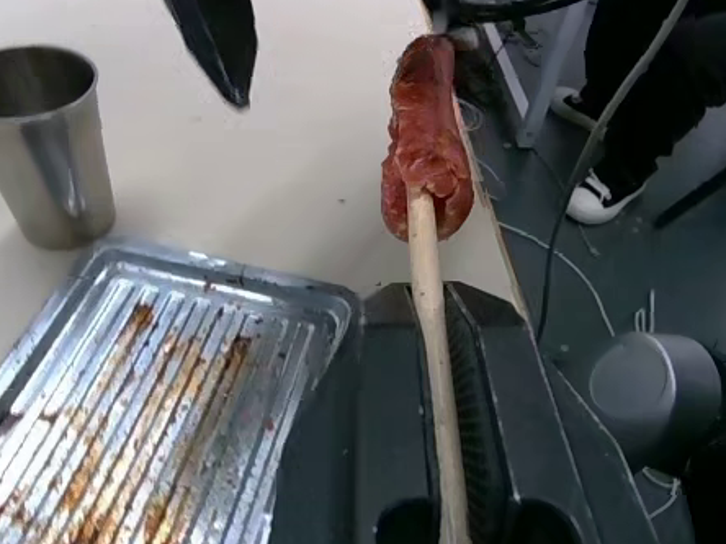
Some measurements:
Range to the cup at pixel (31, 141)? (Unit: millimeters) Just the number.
301
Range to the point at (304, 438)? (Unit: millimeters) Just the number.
66
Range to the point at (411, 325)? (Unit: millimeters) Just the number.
78
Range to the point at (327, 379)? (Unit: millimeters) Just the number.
72
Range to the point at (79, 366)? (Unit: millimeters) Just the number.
298
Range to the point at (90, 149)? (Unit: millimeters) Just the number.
326
